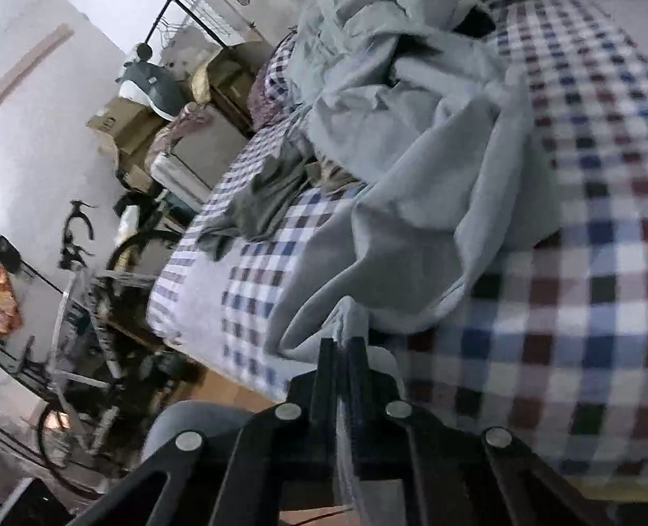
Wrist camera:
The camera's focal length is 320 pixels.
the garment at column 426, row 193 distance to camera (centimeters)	24.4
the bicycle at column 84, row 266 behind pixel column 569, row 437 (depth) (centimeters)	118.3
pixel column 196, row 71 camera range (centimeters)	149.2
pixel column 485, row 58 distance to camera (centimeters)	27.5
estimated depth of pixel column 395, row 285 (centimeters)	27.1
